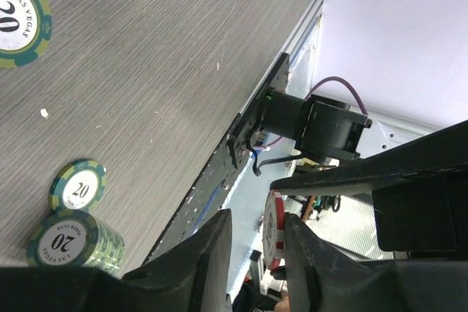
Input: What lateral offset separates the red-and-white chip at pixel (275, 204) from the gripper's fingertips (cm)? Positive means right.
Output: +1.0
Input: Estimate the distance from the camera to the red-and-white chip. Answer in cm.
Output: 14.6
